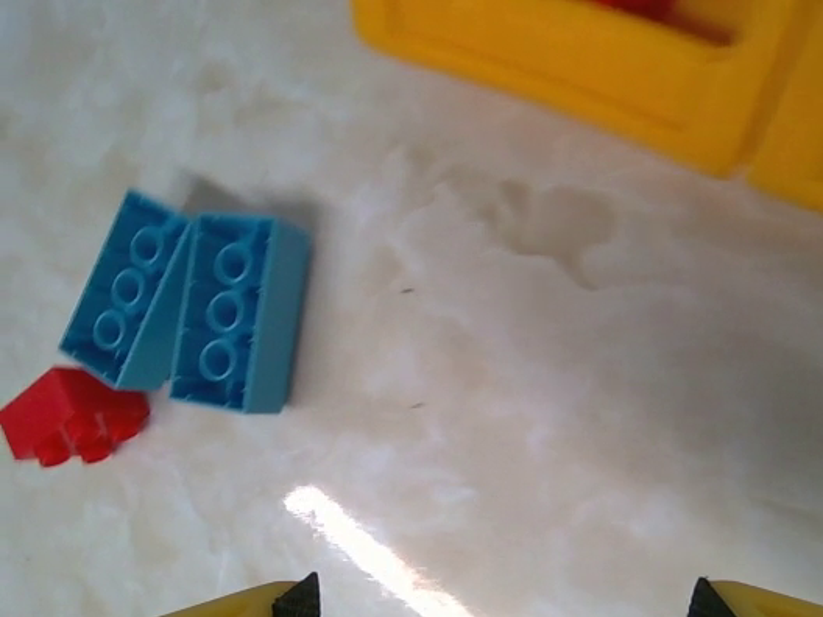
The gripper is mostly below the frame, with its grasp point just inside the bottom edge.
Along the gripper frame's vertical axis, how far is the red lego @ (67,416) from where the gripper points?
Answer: 1.1 inches down
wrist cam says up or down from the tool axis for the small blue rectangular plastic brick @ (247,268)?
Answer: up
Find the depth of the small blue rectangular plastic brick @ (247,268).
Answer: roughly 7.8 inches
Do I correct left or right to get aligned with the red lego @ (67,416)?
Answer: left
